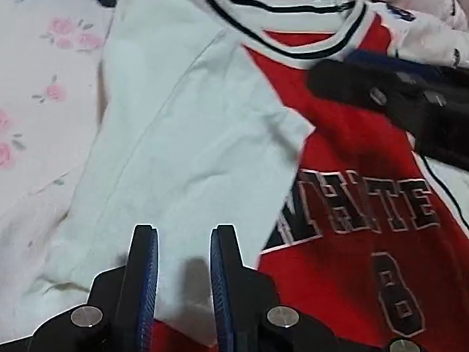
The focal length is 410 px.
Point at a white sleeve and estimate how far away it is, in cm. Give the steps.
Location: (196, 146)
Opposite edges: (96, 141), (284, 196)
Size in pixels = sqrt((284 - 96)**2 + (196 - 141)**2) = 196 px
Physical size ~ 8.5 cm
Distance = focal length * physical size / size in pixels = 410 * 8.5 / 196 = 17.8 cm
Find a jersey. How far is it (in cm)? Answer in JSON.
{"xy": [372, 248], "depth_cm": 18.9}
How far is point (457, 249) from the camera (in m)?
0.216
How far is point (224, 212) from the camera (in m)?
0.160
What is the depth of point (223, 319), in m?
0.077
